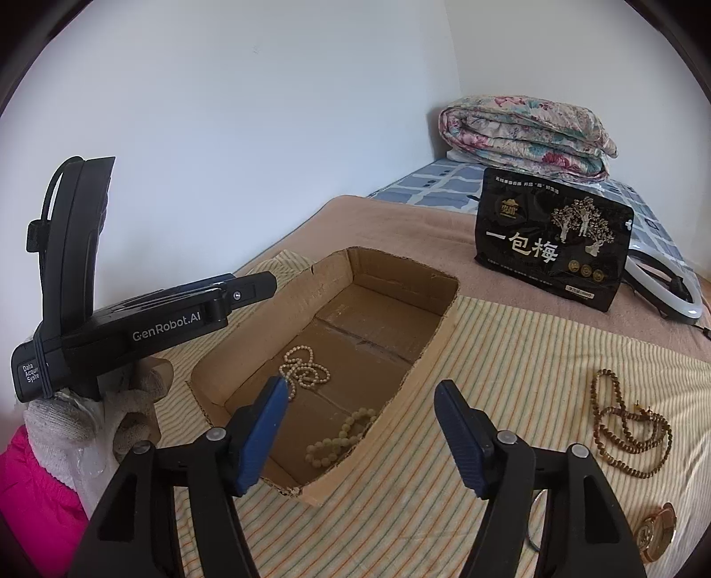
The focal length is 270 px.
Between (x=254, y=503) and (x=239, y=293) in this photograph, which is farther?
(x=254, y=503)

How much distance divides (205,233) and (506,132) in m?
1.064

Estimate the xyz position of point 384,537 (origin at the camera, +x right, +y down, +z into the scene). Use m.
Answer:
(0.021, 0.176, 0.156)

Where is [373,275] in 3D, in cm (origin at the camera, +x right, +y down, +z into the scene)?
(2.1, -4.3, 35.8)

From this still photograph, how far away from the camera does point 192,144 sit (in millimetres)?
340

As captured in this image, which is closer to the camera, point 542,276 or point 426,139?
point 542,276

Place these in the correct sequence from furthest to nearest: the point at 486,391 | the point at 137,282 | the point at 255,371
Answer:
1. the point at 137,282
2. the point at 255,371
3. the point at 486,391

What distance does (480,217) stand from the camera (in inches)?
13.97

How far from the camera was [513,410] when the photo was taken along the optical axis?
21.3cm

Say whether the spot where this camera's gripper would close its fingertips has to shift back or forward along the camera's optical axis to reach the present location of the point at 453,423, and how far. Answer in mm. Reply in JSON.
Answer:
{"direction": "back", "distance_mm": 42}

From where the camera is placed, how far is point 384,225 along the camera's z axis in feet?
1.751

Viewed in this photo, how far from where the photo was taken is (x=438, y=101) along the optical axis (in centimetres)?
92.1

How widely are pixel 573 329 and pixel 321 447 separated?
1.028 feet

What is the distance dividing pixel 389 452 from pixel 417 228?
1.365ft

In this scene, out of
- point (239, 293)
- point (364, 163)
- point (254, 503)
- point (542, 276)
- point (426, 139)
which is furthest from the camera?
point (426, 139)

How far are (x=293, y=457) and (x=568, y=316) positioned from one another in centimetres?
36.4

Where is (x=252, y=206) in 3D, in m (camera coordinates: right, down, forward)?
(-0.211, -0.204, 0.491)

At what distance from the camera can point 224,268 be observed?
19.09 inches

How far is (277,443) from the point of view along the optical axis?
0.226 metres

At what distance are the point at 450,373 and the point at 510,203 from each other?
0.253 metres

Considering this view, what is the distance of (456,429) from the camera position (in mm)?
84

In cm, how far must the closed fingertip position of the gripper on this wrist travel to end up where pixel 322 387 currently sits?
15.0

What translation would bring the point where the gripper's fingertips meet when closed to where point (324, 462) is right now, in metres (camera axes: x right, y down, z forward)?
(-0.029, 0.092, 0.074)

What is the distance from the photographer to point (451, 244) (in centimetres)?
45.0

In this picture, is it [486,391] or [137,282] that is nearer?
[486,391]

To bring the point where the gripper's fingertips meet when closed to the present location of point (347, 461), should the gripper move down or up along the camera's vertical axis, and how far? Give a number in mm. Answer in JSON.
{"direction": "down", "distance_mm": 67}
